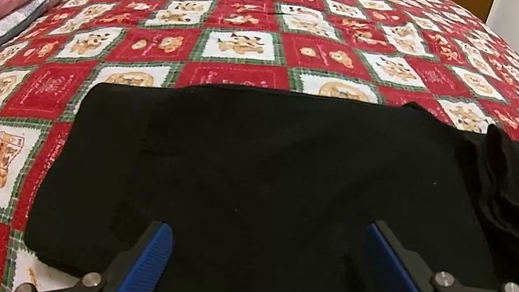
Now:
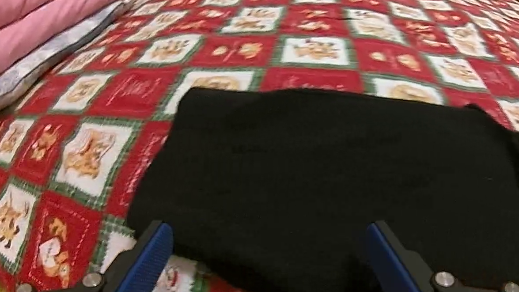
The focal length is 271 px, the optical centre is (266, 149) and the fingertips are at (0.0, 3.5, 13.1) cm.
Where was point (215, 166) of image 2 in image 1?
[115, 173]
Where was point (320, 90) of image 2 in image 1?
[241, 86]
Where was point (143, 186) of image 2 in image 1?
[41, 198]
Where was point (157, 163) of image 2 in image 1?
[56, 170]
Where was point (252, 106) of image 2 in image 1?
[161, 103]
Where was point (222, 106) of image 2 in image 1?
[126, 103]
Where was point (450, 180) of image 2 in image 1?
[391, 184]
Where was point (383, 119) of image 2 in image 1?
[317, 118]
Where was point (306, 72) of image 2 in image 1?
[227, 67]
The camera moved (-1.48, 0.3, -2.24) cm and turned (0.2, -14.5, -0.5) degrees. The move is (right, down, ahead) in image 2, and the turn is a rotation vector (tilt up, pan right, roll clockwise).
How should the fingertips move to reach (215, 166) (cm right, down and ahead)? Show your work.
Same point in image 1: (115, 173)
Lens distortion: too large to triangulate
Depth by eye ≈ 16.4 cm
Right of the camera = (x − centre x) × depth ÷ focal length = (215 − 266) × 16.4 ÷ 271 = -3.1 cm
Down from the camera = (y − centre y) × depth ÷ focal length = (166 − 149) × 16.4 ÷ 271 = 1.0 cm
Offset = (right, down, depth) − fingertips = (-3.1, 1.0, 16.4) − (0.0, 3.5, 13.1) = (-3.1, -2.5, 3.3) cm
Would the fingertips close on that exact spot? no
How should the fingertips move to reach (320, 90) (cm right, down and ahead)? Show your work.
Same point in image 1: (241, 86)
Lens distortion: too large to triangulate
Depth by eye ≈ 20.0 cm
Right of the camera ≈ 4.1 cm
Down from the camera ≈ -4.5 cm
Offset = (right, down, depth) − fingertips = (4.1, -4.5, 20.0) − (0.0, 3.5, 13.1) = (4.1, -8.0, 6.9) cm
Would the fingertips close on that exact spot? no
